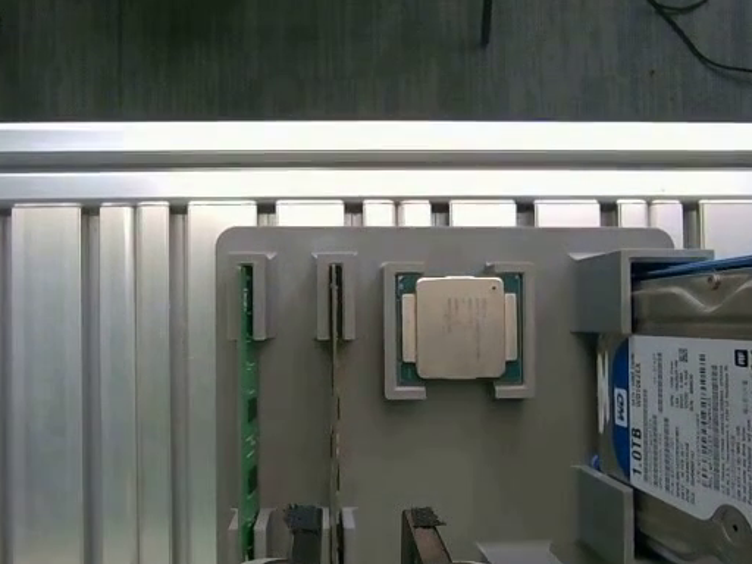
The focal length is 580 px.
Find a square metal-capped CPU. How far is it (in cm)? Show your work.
Position in the image: (460, 309)
Opposite edges: (461, 276), (461, 378)
Span in the image = 378 - 276 = 102 px
True span ≈ 4.3 cm
Distance = focal length · true span / span in the image = 580 · 4.3 / 102 = 24.5 cm
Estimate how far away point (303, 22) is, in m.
1.12
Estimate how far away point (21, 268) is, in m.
0.26
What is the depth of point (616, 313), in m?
0.23
